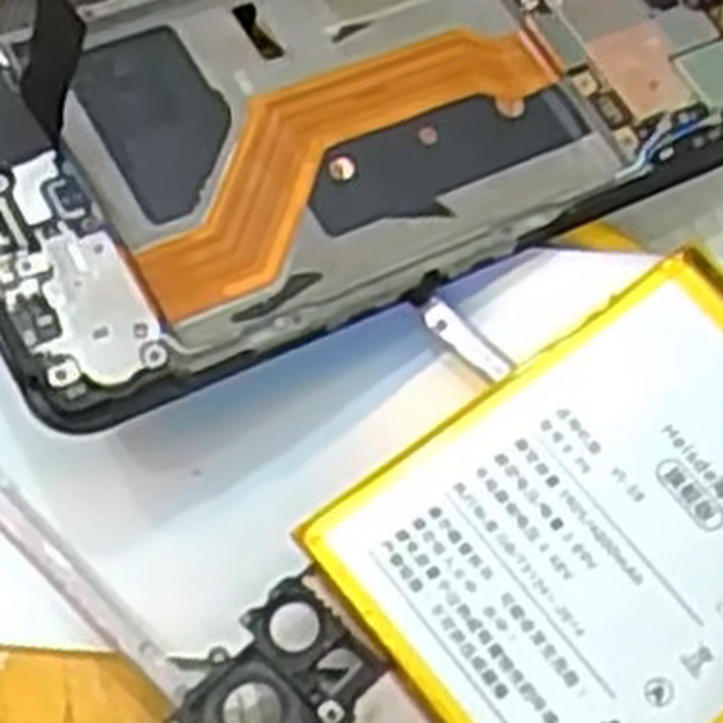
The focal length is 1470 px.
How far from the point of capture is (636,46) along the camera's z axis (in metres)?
0.26

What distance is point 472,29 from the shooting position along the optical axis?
260 millimetres

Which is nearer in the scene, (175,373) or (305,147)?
(175,373)

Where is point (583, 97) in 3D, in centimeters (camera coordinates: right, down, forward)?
(3.9, -4.6, 25.4)

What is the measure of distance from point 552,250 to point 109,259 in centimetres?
7.2

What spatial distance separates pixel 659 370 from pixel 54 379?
9.0cm

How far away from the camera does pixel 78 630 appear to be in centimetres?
22.3

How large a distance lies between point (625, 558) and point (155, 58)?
0.12 m

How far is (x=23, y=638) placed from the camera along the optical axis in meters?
0.22

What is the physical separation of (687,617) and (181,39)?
128 mm

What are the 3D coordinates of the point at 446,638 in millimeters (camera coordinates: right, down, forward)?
(12, 39, 207)

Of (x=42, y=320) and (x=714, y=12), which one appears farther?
(x=714, y=12)

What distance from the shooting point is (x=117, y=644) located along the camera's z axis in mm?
218

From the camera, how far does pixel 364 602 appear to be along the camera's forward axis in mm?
211

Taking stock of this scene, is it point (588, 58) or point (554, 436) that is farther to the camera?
point (588, 58)

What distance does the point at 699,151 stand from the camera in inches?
9.91

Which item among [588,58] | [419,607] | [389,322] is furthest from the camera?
[588,58]

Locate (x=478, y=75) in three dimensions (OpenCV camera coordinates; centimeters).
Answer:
(2.1, -5.0, 25.6)

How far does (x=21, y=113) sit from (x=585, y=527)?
0.357 ft

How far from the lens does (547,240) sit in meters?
0.24

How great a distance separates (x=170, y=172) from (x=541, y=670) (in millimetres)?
98

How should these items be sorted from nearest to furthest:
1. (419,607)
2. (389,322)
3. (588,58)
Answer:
(419,607)
(389,322)
(588,58)

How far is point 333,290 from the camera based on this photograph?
0.23 m
